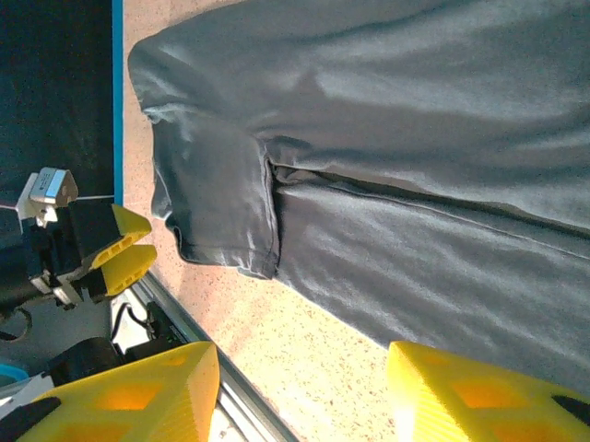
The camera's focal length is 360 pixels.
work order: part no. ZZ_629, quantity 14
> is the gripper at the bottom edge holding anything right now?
no, nothing between its fingers
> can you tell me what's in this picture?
a dark grey garment with a short sleeve is spread out on a speckled, light-coloured surface, with yellow gripper fingers at the bottom edge and another yellow-tipped robot gripper on the left.
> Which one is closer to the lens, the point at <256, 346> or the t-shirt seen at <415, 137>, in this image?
The t-shirt seen at <415, 137> is nearer.
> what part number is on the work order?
the part number is ZZ_629.
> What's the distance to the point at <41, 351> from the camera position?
The depth is 706 mm.
